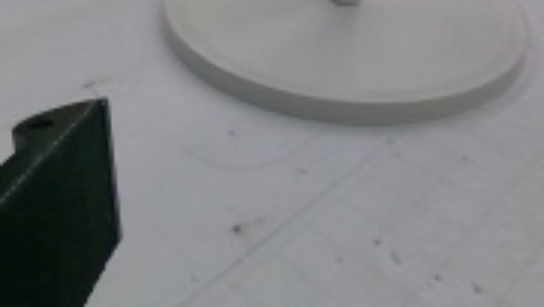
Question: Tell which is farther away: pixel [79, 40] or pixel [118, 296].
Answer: pixel [79, 40]

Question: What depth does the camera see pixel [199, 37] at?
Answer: approx. 0.332 m

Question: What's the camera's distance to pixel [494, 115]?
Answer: approx. 0.307 m

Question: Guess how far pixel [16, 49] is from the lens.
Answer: approx. 0.338 m

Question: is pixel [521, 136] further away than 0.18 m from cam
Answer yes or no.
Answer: yes

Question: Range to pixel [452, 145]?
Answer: approx. 0.287 m

